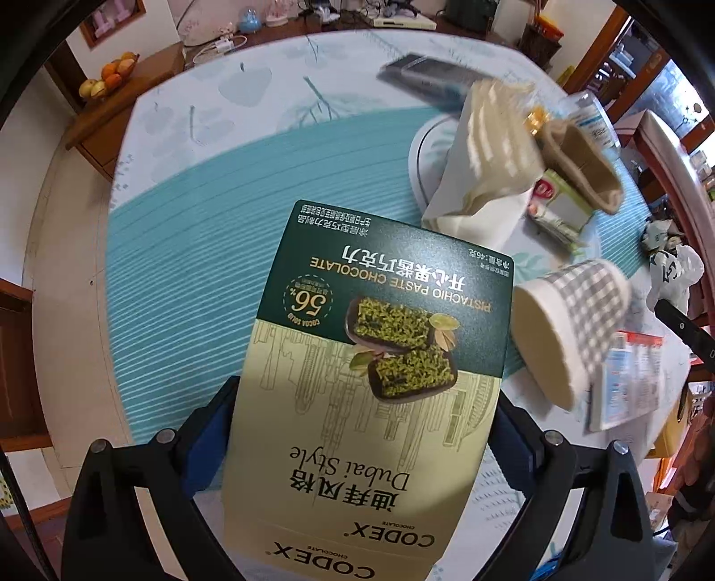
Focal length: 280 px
the spot at (365, 119)-the spot at (492, 134) closer to camera = spot at (492, 134)
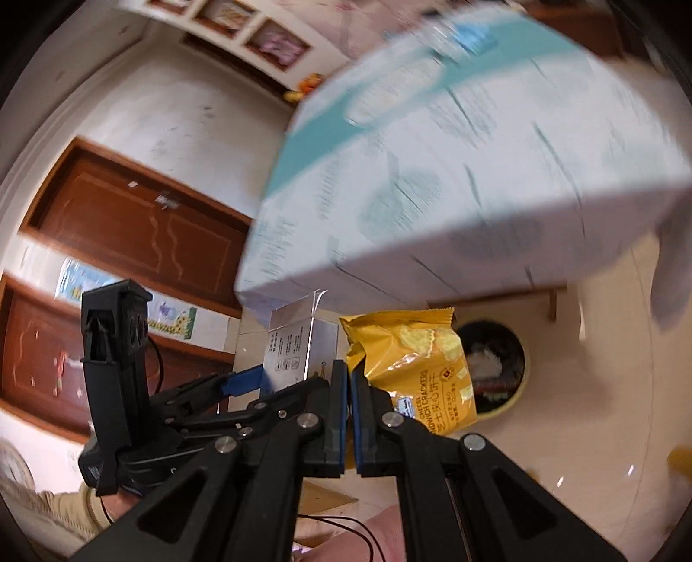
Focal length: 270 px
the spot at (219, 269)-the spot at (547, 348) closer to camera = spot at (547, 348)
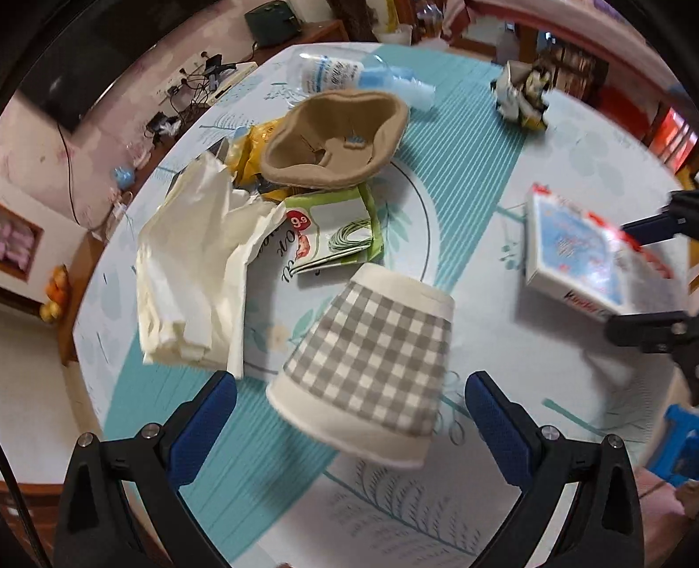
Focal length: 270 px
the spot at (205, 404)-the spot at (558, 297) closer to camera = spot at (205, 404)
